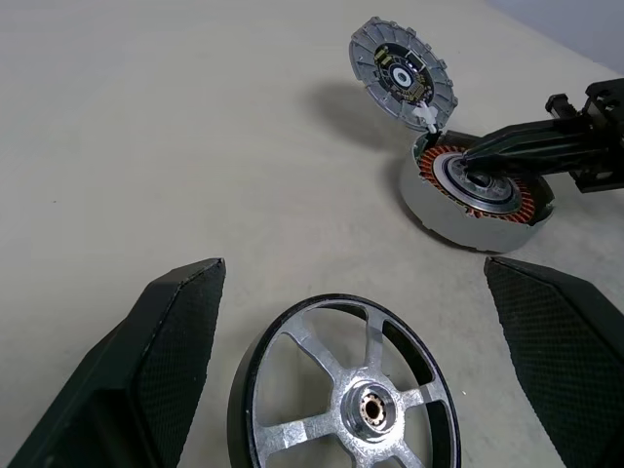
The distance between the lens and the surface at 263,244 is 171 mm.
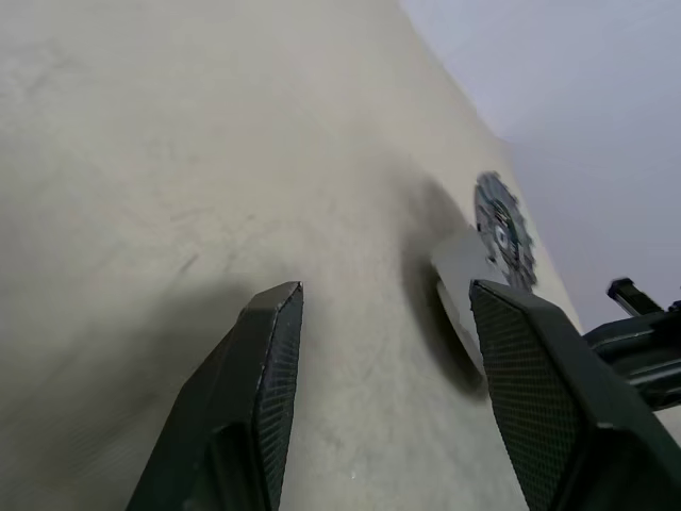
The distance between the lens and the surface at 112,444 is 79 mm.
